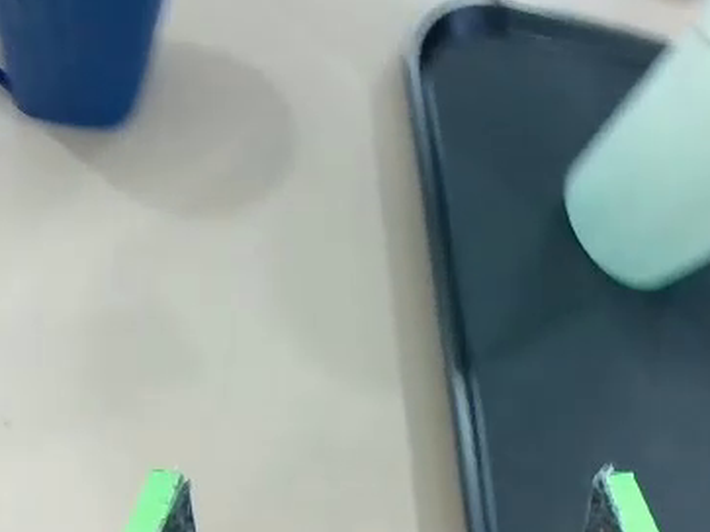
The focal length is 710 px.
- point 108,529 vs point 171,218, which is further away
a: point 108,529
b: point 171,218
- b
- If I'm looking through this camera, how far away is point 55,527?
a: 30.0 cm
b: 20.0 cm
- b
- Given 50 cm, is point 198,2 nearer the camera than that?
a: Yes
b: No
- a
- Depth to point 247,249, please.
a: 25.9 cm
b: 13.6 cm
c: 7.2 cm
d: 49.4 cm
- a
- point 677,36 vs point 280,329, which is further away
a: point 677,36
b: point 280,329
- a
